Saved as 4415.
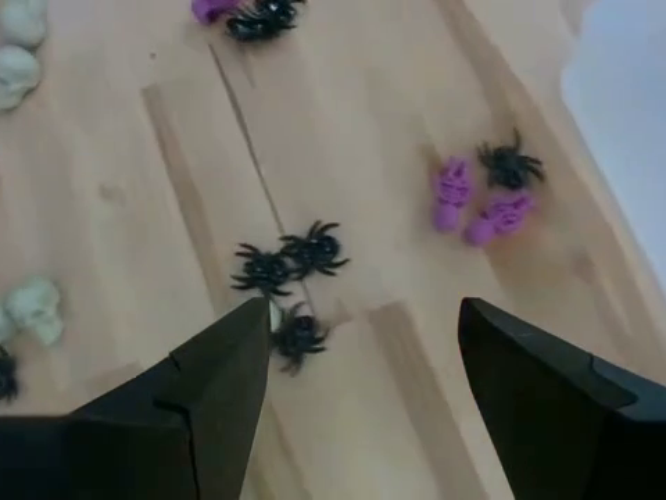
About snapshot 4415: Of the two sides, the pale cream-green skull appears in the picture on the left.
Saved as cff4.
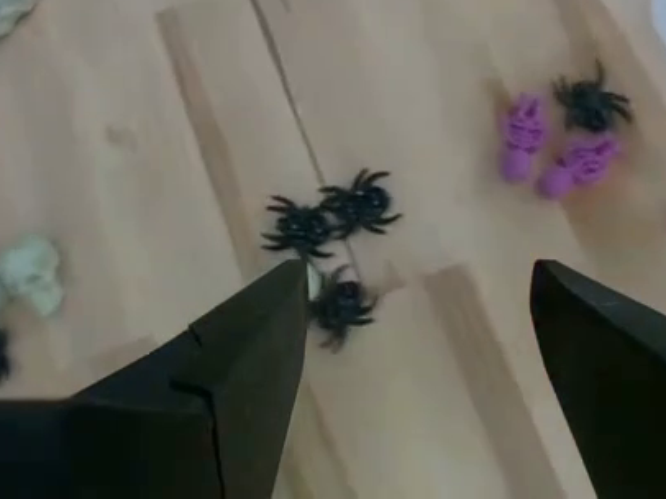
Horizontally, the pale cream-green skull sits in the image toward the left.
